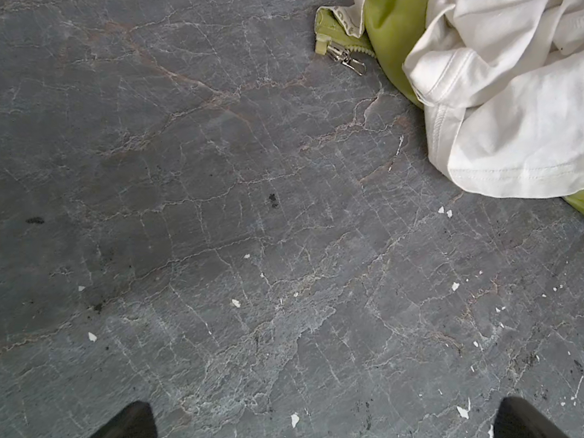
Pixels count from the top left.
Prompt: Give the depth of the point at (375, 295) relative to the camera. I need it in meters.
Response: 0.238m.

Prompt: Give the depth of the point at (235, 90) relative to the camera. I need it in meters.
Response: 0.260m.

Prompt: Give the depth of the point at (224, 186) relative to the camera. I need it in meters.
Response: 0.238m.

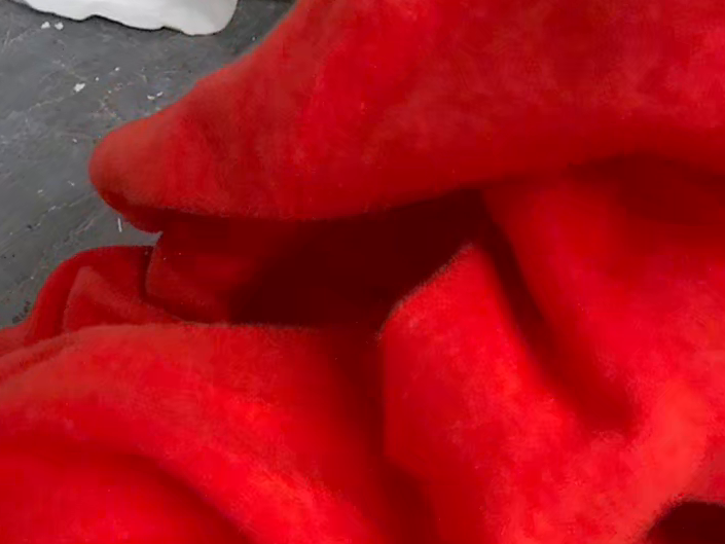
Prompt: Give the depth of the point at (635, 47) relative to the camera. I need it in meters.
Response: 0.070m.

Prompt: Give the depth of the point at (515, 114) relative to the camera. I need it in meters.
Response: 0.076m.

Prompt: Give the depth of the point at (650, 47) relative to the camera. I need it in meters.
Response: 0.069m.

